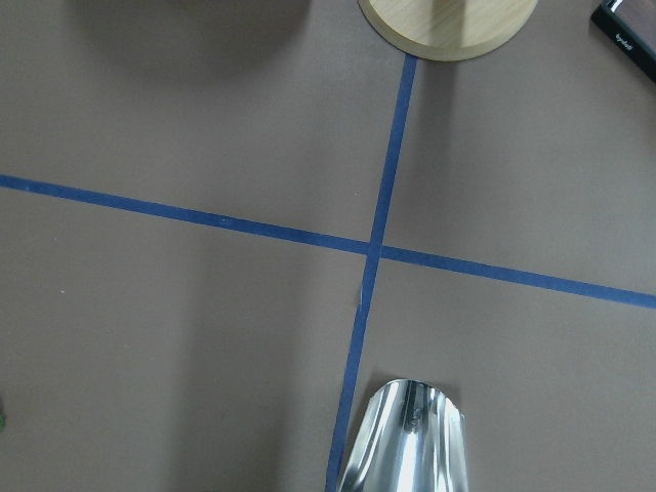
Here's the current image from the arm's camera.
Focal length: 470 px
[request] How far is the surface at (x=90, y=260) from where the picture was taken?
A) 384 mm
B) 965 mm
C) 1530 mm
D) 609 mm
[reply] A
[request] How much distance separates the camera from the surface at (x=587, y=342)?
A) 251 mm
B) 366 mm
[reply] B
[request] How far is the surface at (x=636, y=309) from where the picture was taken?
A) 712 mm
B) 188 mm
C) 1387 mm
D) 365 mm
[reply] D
